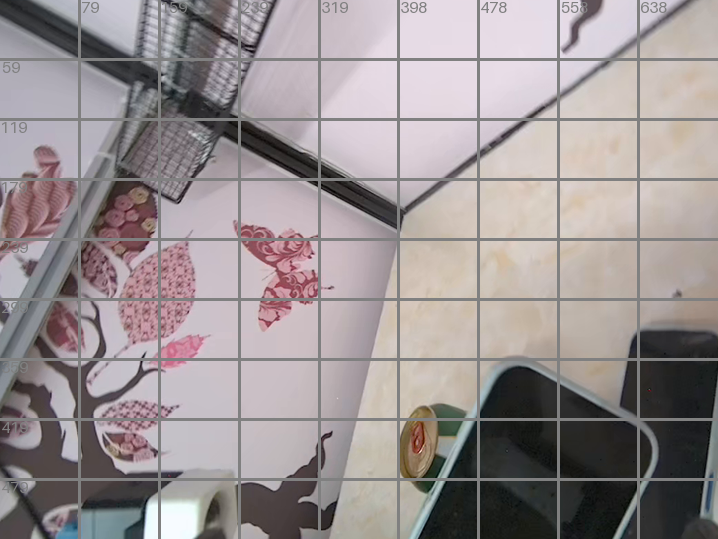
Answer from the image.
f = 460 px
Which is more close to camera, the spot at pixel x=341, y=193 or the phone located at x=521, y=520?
The phone located at x=521, y=520 is closest.
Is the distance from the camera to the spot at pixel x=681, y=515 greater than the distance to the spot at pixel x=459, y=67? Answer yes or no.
no
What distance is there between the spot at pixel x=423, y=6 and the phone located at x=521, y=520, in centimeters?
Roughly 56.4 centimeters.
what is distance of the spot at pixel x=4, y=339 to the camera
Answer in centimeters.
It's about 64.4 centimeters away.
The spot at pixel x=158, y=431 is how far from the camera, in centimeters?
It's 70.9 centimeters away.
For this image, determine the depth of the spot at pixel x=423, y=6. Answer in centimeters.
I'd estimate 57.3 centimeters.
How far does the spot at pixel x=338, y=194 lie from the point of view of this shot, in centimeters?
The depth is 90.4 centimeters.
